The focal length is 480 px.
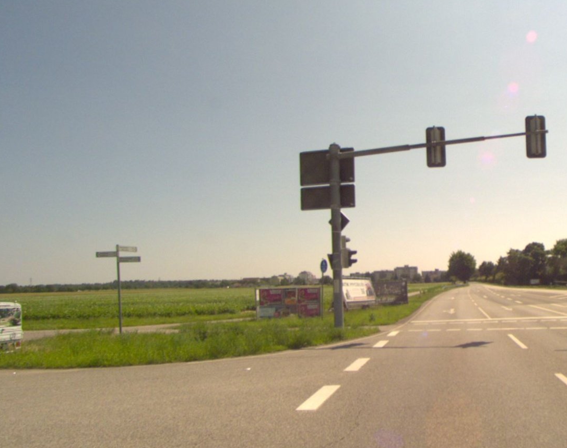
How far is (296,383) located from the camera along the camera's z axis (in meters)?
8.60

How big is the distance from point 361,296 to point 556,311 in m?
13.1

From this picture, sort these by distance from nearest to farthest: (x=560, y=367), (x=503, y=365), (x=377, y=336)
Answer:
(x=560, y=367), (x=503, y=365), (x=377, y=336)

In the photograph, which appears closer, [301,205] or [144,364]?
[144,364]

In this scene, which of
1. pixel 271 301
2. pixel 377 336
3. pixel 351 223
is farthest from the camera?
pixel 271 301

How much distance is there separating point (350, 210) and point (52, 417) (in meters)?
11.0

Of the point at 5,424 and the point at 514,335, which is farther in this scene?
the point at 514,335

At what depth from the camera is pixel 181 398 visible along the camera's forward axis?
27.2ft

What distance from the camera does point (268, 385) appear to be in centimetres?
868

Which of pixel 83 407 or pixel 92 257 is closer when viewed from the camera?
pixel 83 407

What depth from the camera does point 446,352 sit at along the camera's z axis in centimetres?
1038

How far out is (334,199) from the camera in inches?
659

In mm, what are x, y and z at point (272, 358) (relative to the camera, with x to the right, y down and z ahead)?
(-179, 3301, 12119)

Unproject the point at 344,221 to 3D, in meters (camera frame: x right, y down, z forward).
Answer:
(2.20, -0.10, 16.81)

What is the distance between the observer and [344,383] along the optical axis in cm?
797

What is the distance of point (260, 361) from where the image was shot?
11.7 m

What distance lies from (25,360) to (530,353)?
38.4 feet

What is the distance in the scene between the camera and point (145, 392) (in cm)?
910

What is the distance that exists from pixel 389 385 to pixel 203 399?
2900 millimetres

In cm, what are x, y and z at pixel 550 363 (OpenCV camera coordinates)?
(498, 259, 781)

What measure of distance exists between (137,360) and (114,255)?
7856 millimetres

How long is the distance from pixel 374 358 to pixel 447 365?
7.21ft

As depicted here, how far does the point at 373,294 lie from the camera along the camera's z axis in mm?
31526
